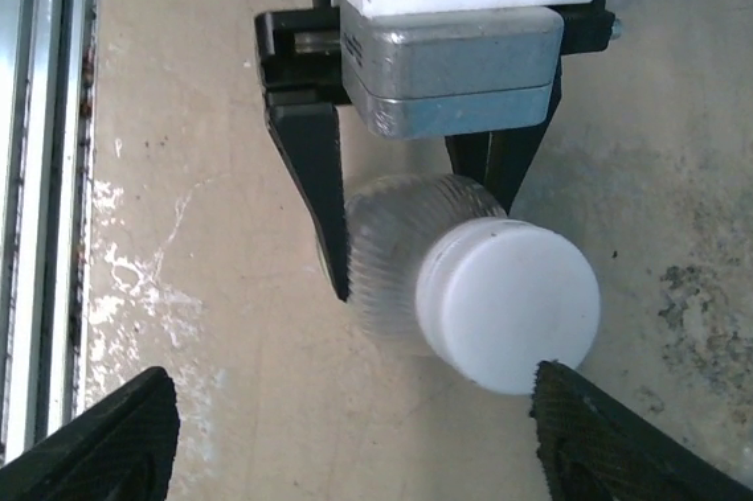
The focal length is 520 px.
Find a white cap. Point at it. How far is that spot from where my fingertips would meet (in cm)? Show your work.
Where the fingertips would meet: pixel (354, 391), depth ≈ 9.6 cm
White cap: pixel (507, 287), depth ≈ 11.6 cm
Ahead = object depth - fingertip depth = 11.6 - 9.6 = 2.0 cm
Right of the fingertips ≈ 3.5 cm
Down from the fingertips ≈ -1.6 cm
Straight-line distance = √(ahead² + right² + down²) = √(2.0² + 3.5² + (-1.6)²) = 4.3 cm
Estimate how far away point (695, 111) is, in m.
0.390
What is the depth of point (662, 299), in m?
0.357
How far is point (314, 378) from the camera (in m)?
0.307
